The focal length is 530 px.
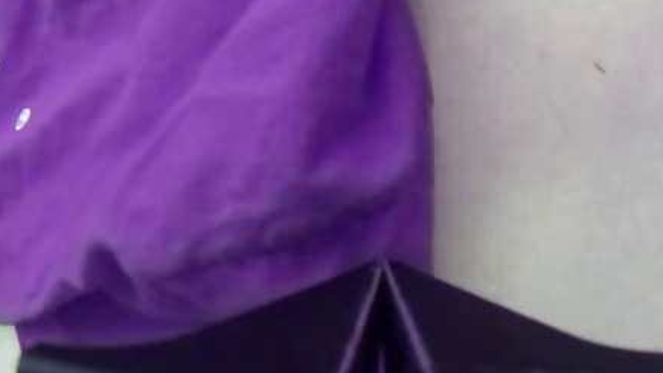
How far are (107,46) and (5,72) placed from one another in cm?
5.5

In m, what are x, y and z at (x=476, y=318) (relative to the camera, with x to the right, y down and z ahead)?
(0.019, 0.018, 0.067)

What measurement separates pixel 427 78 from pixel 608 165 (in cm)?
5.6

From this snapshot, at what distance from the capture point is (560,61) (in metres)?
0.124

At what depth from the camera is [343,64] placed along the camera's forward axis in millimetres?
119

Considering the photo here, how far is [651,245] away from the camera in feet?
0.431

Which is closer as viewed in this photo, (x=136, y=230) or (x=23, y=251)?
(x=136, y=230)

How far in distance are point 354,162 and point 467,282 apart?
0.056 metres

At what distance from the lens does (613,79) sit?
12.1 cm

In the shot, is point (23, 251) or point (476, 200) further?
point (23, 251)

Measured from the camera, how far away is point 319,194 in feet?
0.419

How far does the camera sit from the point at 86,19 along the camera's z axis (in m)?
0.151

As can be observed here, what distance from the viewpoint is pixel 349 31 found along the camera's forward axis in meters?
0.116

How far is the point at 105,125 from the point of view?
6.02 inches

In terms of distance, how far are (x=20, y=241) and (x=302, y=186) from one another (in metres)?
0.129

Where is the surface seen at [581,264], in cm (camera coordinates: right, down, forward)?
(7.2, 2.4, 14.0)

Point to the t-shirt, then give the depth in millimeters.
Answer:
[233, 140], 128 millimeters

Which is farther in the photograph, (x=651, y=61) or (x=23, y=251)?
(x=23, y=251)
